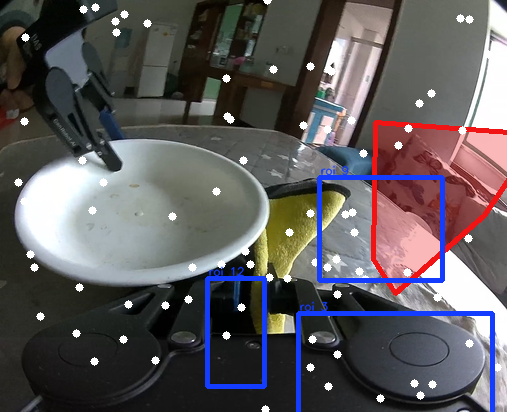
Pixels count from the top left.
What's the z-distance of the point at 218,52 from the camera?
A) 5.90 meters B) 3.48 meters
B)
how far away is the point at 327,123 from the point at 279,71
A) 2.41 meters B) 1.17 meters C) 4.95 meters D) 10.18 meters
B)
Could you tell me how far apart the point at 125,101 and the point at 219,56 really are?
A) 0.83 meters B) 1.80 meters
B)
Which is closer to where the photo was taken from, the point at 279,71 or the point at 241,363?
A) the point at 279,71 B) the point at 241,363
B)
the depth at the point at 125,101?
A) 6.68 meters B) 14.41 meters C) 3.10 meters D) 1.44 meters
C)
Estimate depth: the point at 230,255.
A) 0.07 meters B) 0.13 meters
B)
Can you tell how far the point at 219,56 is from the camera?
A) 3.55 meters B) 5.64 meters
A)
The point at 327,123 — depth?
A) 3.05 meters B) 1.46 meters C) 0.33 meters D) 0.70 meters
A)
